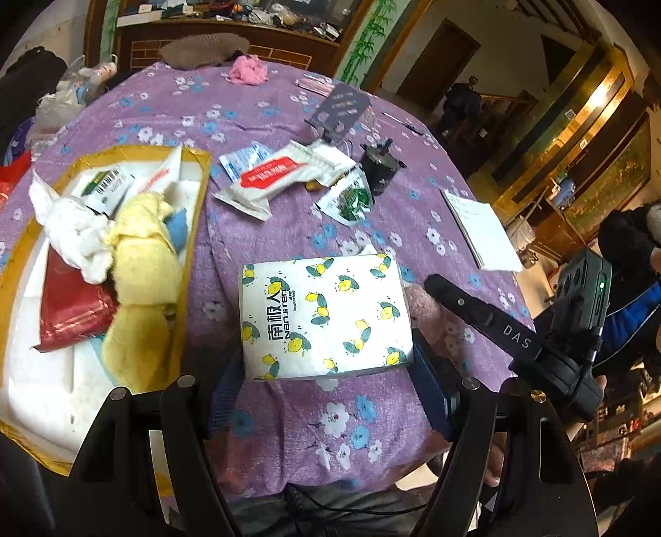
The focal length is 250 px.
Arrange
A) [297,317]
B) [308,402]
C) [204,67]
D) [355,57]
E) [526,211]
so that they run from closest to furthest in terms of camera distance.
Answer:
[297,317] < [308,402] < [204,67] < [355,57] < [526,211]

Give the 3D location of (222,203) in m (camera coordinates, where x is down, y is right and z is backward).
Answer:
(-0.070, -0.110, -0.247)

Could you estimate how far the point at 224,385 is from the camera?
0.254 ft

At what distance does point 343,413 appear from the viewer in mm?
173

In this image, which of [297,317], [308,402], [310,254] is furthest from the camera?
[310,254]

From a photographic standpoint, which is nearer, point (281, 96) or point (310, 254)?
point (310, 254)

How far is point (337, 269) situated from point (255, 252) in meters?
0.15

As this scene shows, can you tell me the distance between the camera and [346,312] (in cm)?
10.3

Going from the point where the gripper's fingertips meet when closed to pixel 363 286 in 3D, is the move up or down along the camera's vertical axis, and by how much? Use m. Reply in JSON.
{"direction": "up", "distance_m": 0.028}

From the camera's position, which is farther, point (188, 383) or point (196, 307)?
point (196, 307)

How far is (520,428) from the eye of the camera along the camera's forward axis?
0.05 m

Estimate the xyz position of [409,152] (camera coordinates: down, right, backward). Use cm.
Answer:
(-27.2, 18.9, -52.2)

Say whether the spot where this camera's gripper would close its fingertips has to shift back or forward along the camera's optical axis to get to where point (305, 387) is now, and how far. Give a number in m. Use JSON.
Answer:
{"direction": "forward", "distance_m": 0.049}

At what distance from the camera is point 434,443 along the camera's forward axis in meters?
0.19

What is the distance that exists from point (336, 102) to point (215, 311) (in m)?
0.30

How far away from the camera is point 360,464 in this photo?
6.08 inches

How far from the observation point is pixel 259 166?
252 millimetres

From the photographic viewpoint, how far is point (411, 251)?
32.7 centimetres

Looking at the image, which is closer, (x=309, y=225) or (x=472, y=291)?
(x=309, y=225)

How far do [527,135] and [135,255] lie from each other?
2.43 m

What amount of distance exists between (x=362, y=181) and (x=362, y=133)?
239mm

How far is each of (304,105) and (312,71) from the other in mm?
841

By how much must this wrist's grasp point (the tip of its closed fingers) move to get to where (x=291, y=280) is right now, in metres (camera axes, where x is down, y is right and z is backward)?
(-0.030, -0.015, 0.024)

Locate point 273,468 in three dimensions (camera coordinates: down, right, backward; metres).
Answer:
(0.138, -0.038, -0.135)

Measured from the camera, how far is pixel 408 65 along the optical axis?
3.26 meters

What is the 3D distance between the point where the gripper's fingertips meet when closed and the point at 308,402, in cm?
7.6

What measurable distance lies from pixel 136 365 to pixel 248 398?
0.08m
